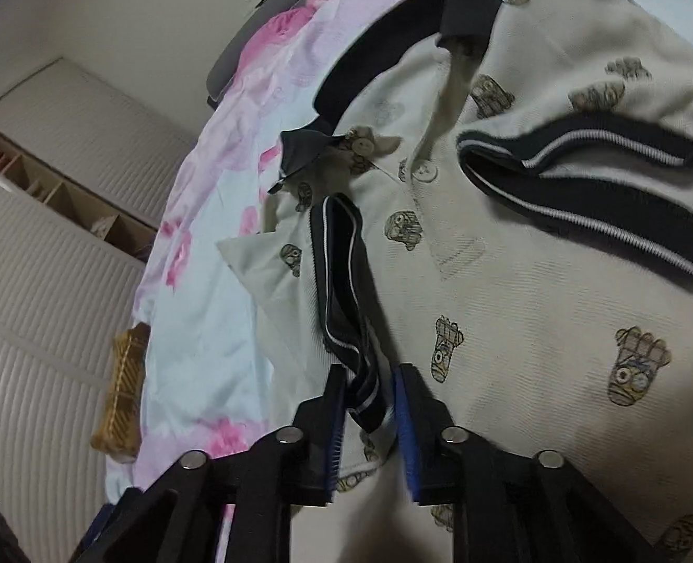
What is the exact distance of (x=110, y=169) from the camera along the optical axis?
1448 mm

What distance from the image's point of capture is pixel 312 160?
16.8 centimetres

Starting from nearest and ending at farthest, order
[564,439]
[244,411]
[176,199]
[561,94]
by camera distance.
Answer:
[564,439] → [561,94] → [244,411] → [176,199]

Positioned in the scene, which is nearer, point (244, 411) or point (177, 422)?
point (244, 411)

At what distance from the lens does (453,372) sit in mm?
92

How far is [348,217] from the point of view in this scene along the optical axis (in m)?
0.148

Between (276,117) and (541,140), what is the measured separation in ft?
0.856

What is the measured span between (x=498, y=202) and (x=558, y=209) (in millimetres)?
22

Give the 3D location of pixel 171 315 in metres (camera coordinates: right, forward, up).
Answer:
(-0.206, 0.336, -0.039)

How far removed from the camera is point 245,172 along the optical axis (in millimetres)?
320

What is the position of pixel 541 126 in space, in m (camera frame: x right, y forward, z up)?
(0.068, 0.089, 0.056)

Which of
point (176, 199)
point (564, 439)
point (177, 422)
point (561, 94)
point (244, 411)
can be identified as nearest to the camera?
point (564, 439)

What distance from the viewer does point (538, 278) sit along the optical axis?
81 millimetres

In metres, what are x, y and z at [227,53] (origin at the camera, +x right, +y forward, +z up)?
(-0.720, 1.433, 1.330)

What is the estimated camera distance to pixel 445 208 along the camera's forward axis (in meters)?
0.116

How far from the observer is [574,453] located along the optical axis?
2.23 inches

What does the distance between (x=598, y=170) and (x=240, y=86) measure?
690 millimetres

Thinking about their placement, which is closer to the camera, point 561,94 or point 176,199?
point 561,94

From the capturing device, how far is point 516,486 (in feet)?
0.189

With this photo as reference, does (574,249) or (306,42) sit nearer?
(574,249)

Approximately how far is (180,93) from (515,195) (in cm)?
251.0

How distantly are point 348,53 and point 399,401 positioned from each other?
0.194m

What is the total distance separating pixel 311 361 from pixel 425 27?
0.197 metres
